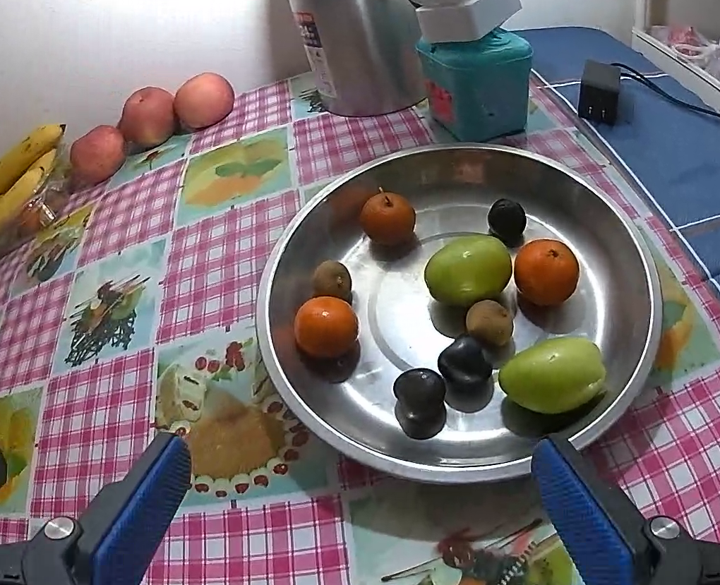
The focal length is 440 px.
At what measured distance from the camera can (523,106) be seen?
33.6cm

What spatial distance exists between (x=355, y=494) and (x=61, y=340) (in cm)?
30.5

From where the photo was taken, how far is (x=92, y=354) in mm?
307

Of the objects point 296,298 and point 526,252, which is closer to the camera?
point 526,252

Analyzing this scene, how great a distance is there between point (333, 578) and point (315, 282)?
0.173 meters

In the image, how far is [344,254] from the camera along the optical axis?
0.990ft

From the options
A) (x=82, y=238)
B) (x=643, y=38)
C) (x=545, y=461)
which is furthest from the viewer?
(x=643, y=38)

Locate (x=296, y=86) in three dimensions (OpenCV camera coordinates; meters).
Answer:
(-0.080, -0.262, 0.501)

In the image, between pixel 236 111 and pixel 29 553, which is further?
pixel 236 111

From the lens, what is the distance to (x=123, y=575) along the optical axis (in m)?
0.062

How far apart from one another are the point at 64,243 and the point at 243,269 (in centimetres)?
27.4

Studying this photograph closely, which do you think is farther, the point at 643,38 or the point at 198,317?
the point at 643,38

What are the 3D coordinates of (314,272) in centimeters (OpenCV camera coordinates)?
(-2.9, -1.3, 27.5)

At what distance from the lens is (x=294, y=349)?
0.803 feet

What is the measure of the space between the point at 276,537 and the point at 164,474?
13.8 cm

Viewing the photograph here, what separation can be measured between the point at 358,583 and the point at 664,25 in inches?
33.20

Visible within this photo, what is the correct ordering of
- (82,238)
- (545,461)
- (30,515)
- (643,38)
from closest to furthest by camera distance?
(545,461) → (30,515) → (82,238) → (643,38)

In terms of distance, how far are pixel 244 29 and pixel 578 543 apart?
0.588 metres

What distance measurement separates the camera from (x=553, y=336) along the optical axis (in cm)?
23.5

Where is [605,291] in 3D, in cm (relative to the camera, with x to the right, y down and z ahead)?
(15.2, -0.2, 23.8)

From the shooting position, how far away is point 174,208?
392mm

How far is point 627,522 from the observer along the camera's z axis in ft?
0.210

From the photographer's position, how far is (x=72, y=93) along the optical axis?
46.0cm
